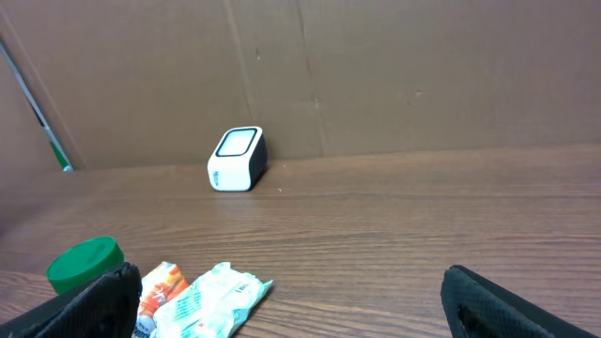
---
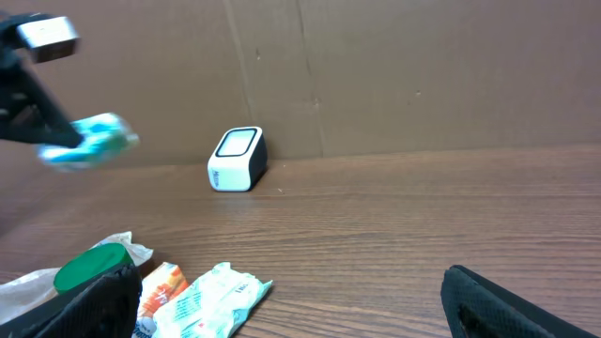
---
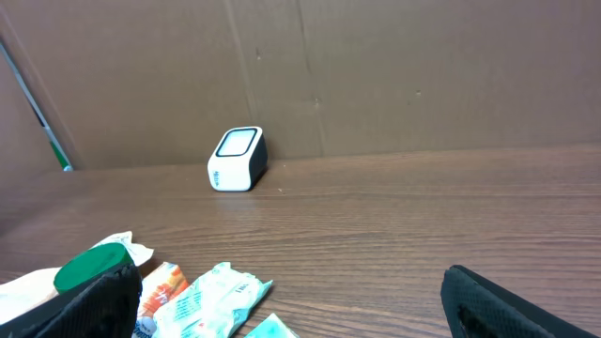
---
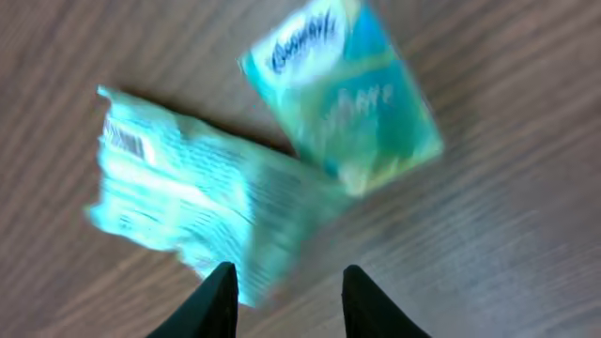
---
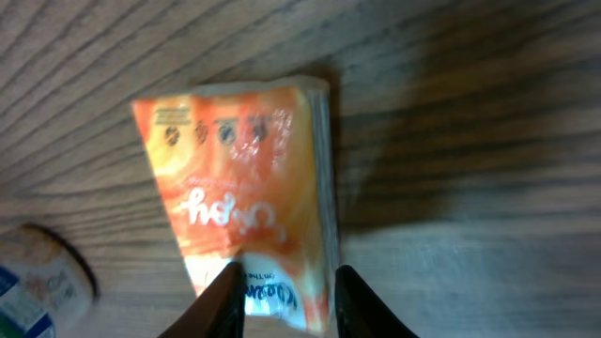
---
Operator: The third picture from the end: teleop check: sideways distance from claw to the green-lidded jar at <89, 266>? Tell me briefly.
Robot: Probably 210 millimetres left.
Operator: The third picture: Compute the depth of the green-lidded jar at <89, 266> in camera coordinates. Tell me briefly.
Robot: 302 millimetres or so.
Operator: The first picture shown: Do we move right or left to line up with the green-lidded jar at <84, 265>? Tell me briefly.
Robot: Confirmed: left.
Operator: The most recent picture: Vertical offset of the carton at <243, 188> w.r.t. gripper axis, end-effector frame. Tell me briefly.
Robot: About 32 millimetres up.
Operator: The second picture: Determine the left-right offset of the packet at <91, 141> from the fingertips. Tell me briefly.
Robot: Best guess: 211 millimetres left.
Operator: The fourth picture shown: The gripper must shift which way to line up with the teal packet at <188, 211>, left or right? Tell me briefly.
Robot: Left for the teal packet at <188, 211>.
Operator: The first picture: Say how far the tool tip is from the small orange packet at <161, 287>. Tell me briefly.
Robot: My estimate: 271 millimetres.
